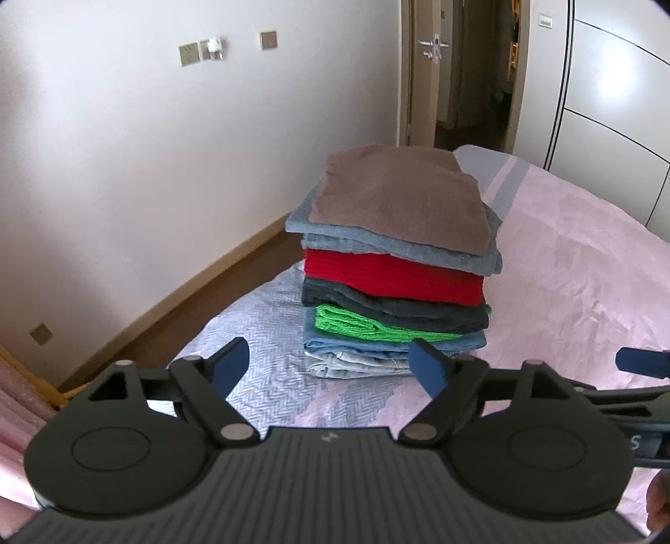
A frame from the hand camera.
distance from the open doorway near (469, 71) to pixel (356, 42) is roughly 188.1 cm
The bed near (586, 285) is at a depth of 59.4 cm.
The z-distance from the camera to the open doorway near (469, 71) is 254.8 cm.
